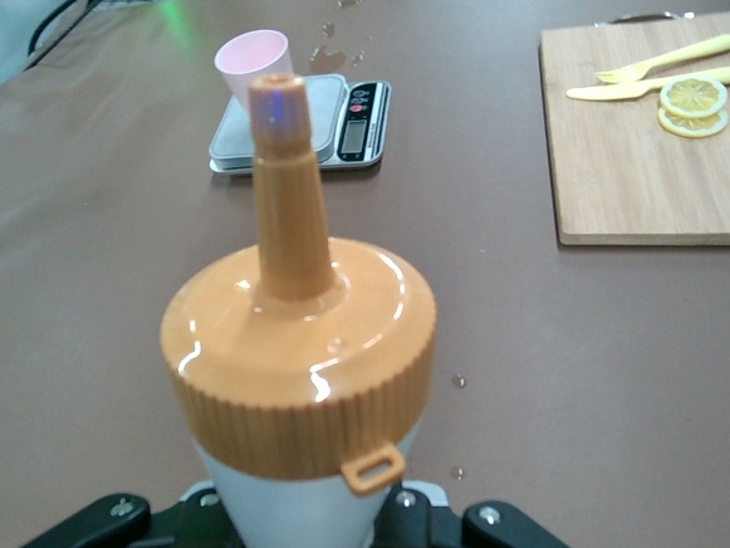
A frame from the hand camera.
Please tell me the depth of the point at [185, 209] as seen from the camera. (Unit: centimeters)
56.1 centimeters

Of the point at [655, 407] and the point at [160, 161], which one is farther from the camera?
The point at [160, 161]

Estimate the distance that separates the point at [185, 209] and the point at [445, 206]. (Unit: centimeters)
29.7 centimeters

